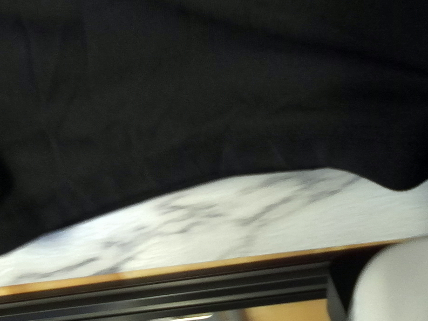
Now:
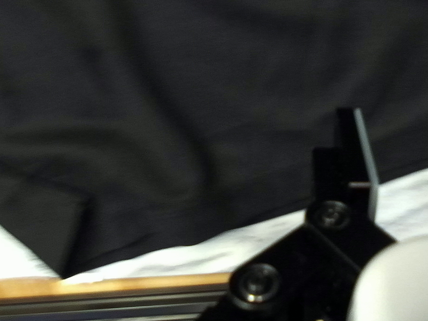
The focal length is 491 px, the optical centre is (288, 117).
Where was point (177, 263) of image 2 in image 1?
[53, 269]
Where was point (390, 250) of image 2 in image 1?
on the gripper
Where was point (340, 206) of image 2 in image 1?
on the gripper
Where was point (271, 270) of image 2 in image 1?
on the gripper
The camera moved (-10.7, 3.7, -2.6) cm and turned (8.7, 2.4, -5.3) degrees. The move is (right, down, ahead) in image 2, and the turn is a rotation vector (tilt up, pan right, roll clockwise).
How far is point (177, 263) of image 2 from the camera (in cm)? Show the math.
In image 1: (53, 269)
Lens distortion: small
Without the rotation = (53, 269) rotated by (-8.7, -2.4, 5.3) degrees = (-6, 334)
Disparity in x = -6 − 177 = -183 px
Pixels from centre = -6 − 288 = -294 px
Depth = (focal length × move right − pixels from centre × move ahead) / disparity = (491 × (-10.7) − (-294) × (-2.6)) / (-183) = (-5253.7 − 764.4) / (-183) = -6018.1 / (-183) = 32.9 cm
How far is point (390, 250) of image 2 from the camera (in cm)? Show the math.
In image 1: it moves with the camera, so can't triangulate
Depth by eye ≈ 7.9 cm
